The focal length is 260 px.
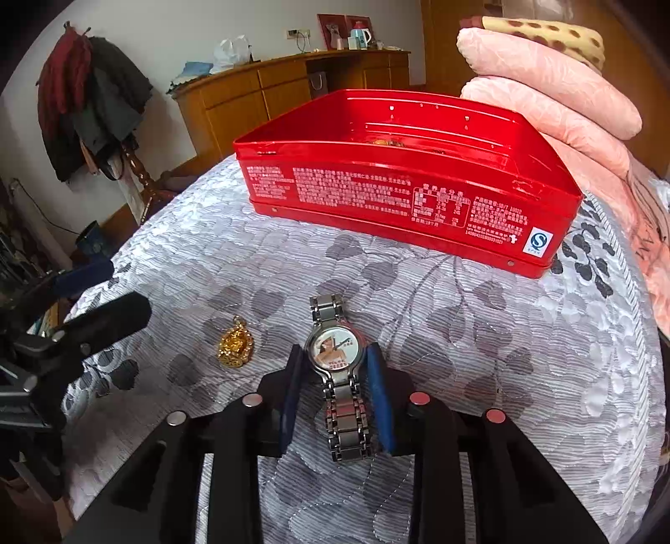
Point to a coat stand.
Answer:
(92, 101)

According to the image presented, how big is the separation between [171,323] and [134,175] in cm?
157.1

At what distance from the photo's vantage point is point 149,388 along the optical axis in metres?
0.12

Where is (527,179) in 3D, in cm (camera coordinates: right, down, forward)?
(9.9, -5.4, 9.6)

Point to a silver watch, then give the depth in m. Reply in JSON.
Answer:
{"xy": [335, 354], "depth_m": 0.120}

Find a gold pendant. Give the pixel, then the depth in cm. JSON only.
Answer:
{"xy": [235, 347], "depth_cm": 13.0}

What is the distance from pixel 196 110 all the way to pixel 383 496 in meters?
1.71

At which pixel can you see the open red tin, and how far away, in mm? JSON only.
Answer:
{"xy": [398, 197], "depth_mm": 144}

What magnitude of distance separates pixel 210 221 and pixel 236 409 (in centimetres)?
20.1

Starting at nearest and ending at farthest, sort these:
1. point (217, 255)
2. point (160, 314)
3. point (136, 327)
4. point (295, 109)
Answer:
point (136, 327)
point (160, 314)
point (217, 255)
point (295, 109)

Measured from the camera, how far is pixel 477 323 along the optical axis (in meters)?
0.13

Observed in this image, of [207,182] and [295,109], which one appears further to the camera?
[207,182]

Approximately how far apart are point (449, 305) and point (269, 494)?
0.14 metres

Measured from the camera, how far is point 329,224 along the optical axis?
0.618ft

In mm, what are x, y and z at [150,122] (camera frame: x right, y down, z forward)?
(-1214, -1075, 1111)

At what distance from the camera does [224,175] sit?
285 millimetres

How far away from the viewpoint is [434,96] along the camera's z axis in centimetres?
24.3

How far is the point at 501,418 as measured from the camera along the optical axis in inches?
2.44

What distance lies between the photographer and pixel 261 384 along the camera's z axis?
3.54 inches

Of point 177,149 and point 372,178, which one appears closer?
point 372,178

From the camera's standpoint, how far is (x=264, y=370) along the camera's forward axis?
12.5 centimetres
